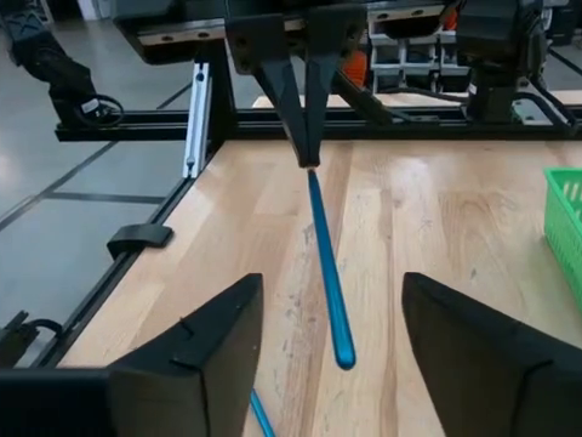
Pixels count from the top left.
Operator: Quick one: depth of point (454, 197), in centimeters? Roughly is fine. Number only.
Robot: 40
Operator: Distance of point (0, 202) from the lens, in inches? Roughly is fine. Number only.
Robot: 86
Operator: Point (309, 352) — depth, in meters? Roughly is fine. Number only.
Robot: 0.27
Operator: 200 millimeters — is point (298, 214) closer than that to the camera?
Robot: No.
